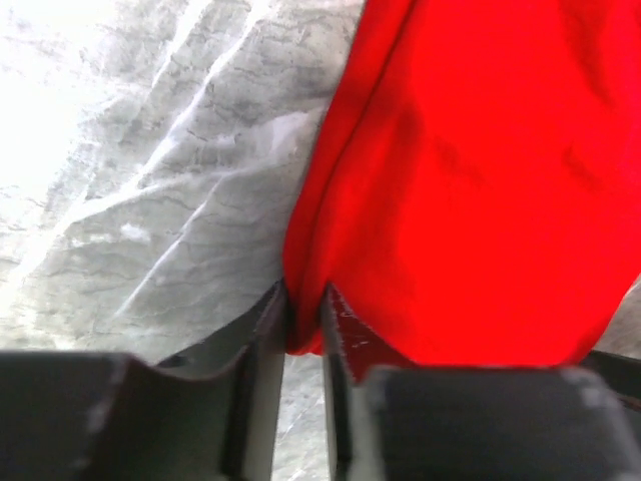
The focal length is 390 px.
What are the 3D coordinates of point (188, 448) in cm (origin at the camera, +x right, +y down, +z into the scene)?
(-2.1, 3.3, 6.3)

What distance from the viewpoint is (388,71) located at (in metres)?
0.125

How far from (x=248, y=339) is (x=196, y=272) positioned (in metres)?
0.043

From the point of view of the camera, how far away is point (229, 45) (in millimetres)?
108

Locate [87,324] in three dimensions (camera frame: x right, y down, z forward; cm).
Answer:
(-7.6, 2.7, 12.8)

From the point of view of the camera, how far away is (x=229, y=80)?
112mm

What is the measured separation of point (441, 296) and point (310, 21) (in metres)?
0.124

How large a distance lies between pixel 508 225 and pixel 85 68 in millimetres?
169

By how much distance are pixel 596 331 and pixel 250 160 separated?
24.7 cm

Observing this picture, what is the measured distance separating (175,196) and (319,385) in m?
0.113

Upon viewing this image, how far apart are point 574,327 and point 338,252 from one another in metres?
0.181

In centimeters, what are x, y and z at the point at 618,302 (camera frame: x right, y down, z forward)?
(18.5, 3.7, 24.0)

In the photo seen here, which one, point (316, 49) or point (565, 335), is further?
point (565, 335)

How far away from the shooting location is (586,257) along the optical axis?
0.209m

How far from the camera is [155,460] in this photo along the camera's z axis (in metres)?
0.051

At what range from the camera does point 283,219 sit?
0.139 metres

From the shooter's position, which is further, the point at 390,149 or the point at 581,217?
the point at 581,217

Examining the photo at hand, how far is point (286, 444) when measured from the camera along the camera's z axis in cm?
19.7

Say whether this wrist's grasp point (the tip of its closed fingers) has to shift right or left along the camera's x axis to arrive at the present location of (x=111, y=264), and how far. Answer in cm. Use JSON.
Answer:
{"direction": "left", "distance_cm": 5.9}

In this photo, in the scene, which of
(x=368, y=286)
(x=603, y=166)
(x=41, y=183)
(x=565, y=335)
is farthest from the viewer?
(x=565, y=335)

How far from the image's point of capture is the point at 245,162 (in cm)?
12.5

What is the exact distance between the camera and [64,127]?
10.2 centimetres

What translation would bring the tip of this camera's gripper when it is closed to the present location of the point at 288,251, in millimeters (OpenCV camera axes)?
(-5, -15, -7)

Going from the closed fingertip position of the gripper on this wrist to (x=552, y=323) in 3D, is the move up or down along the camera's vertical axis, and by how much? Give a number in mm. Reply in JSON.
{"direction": "down", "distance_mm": 29}

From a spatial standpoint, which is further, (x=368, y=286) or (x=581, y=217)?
(x=581, y=217)

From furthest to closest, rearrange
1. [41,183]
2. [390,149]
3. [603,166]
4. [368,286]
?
1. [603,166]
2. [368,286]
3. [390,149]
4. [41,183]

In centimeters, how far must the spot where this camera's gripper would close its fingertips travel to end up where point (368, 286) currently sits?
2.7
